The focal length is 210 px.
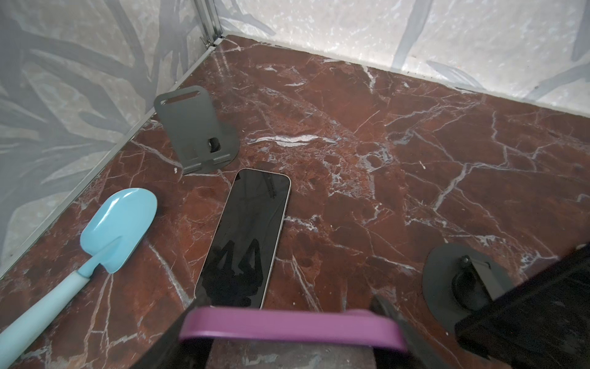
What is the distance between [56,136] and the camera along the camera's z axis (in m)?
0.299

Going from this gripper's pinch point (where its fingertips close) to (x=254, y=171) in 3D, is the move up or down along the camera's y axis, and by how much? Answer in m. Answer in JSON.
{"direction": "up", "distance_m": 0.067}

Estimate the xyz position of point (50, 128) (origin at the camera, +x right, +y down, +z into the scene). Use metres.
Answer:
(-0.331, -0.075, 0.290)

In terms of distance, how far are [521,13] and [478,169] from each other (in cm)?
19.8

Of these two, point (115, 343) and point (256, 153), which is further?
point (256, 153)

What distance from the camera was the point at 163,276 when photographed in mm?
223

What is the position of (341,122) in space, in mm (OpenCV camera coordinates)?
(79, -87, 304)

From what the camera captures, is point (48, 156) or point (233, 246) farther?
point (48, 156)

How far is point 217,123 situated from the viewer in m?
0.241

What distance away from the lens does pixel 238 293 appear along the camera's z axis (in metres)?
0.205

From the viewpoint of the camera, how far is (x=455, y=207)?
0.783ft

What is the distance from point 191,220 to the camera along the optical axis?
25.0cm

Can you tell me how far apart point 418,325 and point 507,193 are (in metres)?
0.184

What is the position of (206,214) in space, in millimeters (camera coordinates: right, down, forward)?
(-98, 33, 252)

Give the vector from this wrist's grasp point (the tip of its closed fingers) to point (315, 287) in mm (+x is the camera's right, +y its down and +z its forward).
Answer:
(29, 45, 114)

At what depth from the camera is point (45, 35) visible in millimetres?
260

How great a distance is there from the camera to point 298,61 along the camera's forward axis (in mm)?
373

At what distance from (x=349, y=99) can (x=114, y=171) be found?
1.162 feet

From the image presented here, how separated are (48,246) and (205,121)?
23.3 cm

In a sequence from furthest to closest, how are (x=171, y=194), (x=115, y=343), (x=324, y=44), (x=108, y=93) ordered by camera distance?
(x=324, y=44), (x=108, y=93), (x=171, y=194), (x=115, y=343)

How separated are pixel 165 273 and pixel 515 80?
54.8 cm

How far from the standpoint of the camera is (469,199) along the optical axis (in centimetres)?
24.2

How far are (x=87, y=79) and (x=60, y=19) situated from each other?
0.068 m

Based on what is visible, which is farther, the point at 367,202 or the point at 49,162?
the point at 49,162

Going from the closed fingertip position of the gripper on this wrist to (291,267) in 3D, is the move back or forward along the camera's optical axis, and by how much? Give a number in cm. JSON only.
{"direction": "forward", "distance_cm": 12.5}

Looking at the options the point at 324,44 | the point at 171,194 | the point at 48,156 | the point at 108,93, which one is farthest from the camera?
the point at 324,44

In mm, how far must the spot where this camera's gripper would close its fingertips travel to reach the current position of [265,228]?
139
